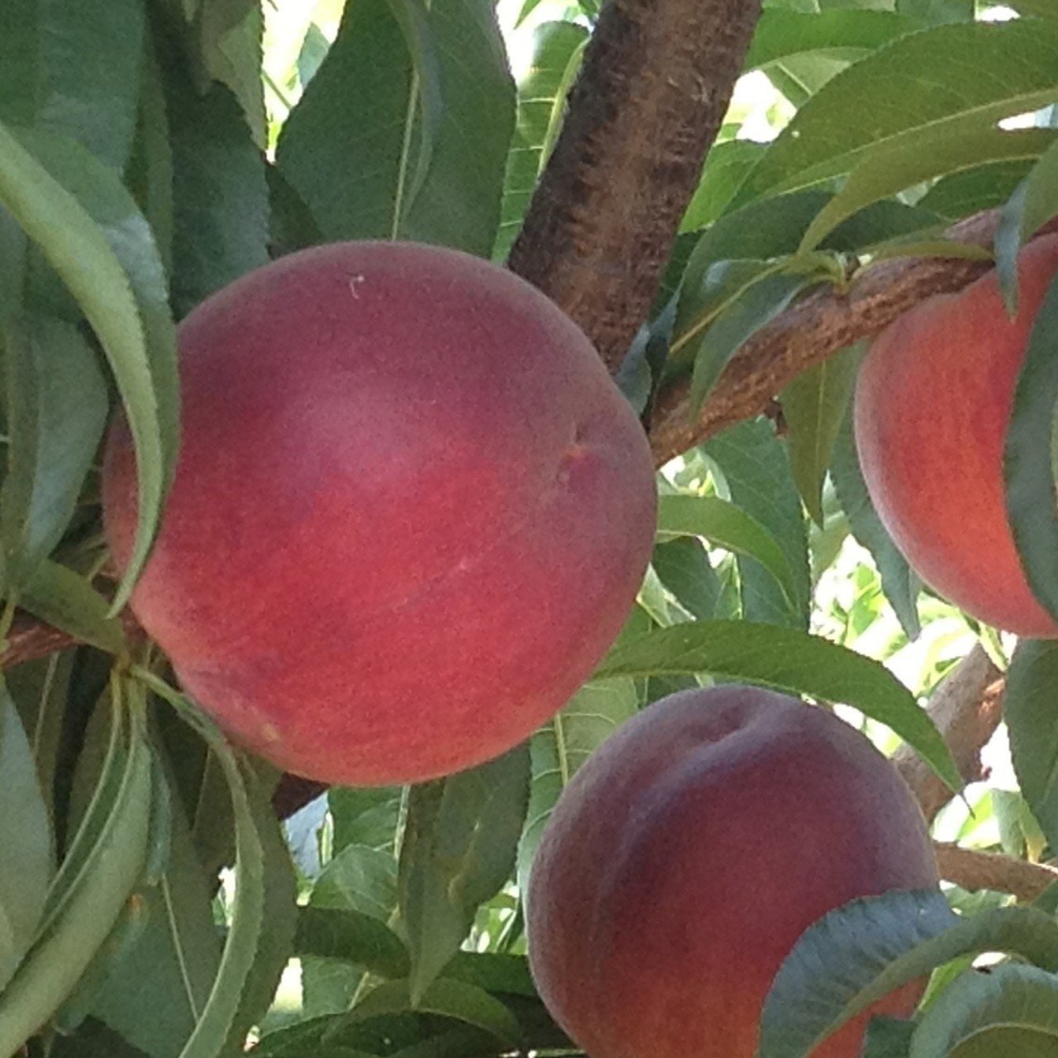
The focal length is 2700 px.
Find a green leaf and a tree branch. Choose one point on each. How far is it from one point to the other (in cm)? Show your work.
Green leaf: pixel (786, 675), depth ≈ 49.2 cm
Tree branch: pixel (816, 336), depth ≈ 44.7 cm
Gap in the image plane ≈ 5.8 cm
Depth gap = 49.2 - 44.7 = 4.5 cm
Total distance = √(gap in the image plane² + depth gap²) = √(5.8² + 4.5²) = 7.3 cm
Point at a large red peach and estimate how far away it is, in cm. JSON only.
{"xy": [388, 513], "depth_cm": 37.1}
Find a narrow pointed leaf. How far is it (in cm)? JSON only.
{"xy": [457, 857], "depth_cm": 44.5}
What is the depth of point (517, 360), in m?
0.382
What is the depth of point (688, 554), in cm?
56.4
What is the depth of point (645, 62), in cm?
44.1
